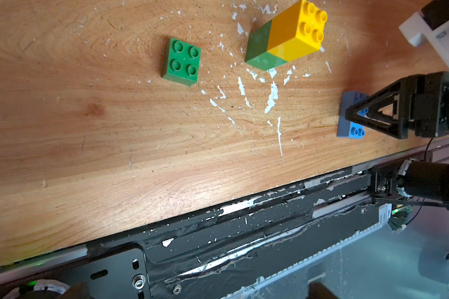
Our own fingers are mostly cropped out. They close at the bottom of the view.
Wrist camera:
Determine the lateral and vertical displacement of the end effector required to align it with the green brick seen at (181, 66) in the tool frame.
Options: left 14 millimeters, then up 75 millimeters | left 14 millimeters, then down 75 millimeters
left 14 millimeters, then up 75 millimeters
I want to know the distance between the gripper fingertips and the blue brick seen at (349, 130).
Options: 636 millimeters | 340 millimeters
340 millimeters
How far is the yellow brick seen at (297, 32) beyond where the jaws currently end, along the gripper axis?
Options: 1627 millimeters | 163 millimeters | 756 millimeters | 351 millimeters
163 millimeters
gripper has to go right for the yellow brick seen at (297, 32)?
Options: No | Yes
Yes
Camera frame question: should the TCP go up or down to point at the yellow brick seen at (297, 32)?
Options: down | up
up
Where along the depth axis is the green brick seen at (181, 66), counting from the camera?
Options: 619 millimeters | 1069 millimeters | 358 millimeters | 207 millimeters
207 millimeters
